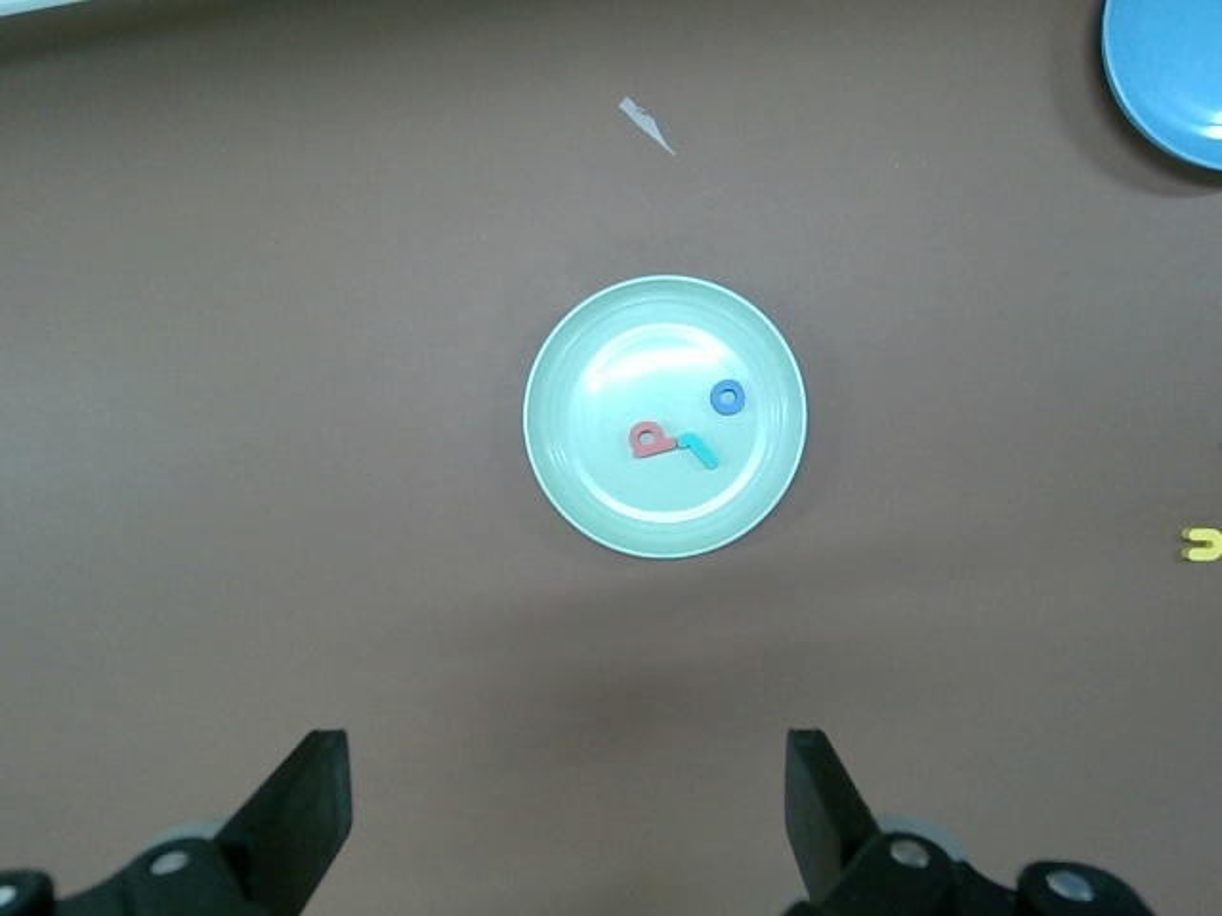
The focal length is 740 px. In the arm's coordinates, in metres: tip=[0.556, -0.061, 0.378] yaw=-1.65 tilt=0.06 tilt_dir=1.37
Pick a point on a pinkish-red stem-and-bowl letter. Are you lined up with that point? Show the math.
Pinkish-red stem-and-bowl letter: at (653, 441)
Spot straight below the gripper: (633, 510)
Offset right in the picture: about 0.015 m
Offset up in the picture: about 0.048 m
Picture right, in the arm's axes = (cos(yaw), sin(yaw)) = (cos(-1.65), sin(-1.65)) = (-0.079, -0.997)
Picture up, in the arm's axes = (-sin(yaw), cos(yaw)) = (0.997, -0.079)
Move = offset right * picture right + offset up * picture up = 0.015 * (-0.079, -0.997) + 0.048 * (0.997, -0.079) = (0.047, -0.019) m
Goal = tip + move = (0.556, -0.061) + (0.047, -0.019) = (0.603, -0.080) m
Length of the move = sqrt(0.047^2 + (-0.019)^2) = 0.051 m
Lined up (within 0.02 m)? 0.051 >= 0.02, so no
